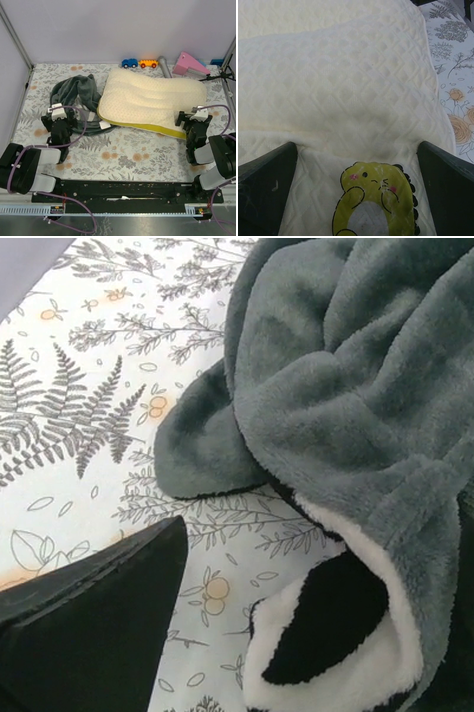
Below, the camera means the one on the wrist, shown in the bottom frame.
(1) At what distance from the camera does the pillowcase at pixel (394, 354) appear? Use mm. Digits only.
Solution: 174
(2) What's the depth of the surface at (358, 397) in this frame? Use mm. Digits only.
Solution: 172
(3) I'm wondering how far the pillowcase at pixel (394, 354) is from the surface at (237, 666). Use mm. Digits only.
Solution: 136
